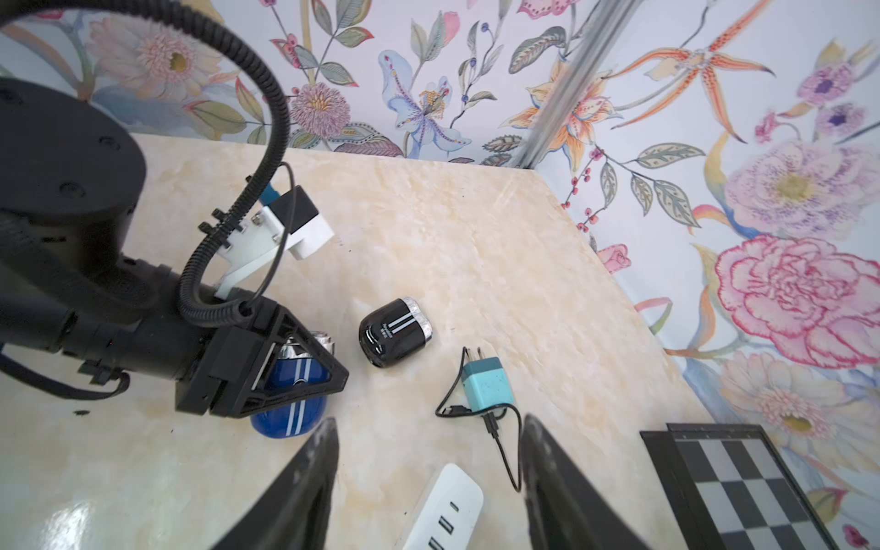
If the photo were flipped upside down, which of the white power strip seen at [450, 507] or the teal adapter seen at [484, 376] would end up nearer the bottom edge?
the teal adapter

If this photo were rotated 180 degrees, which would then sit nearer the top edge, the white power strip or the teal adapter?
the white power strip

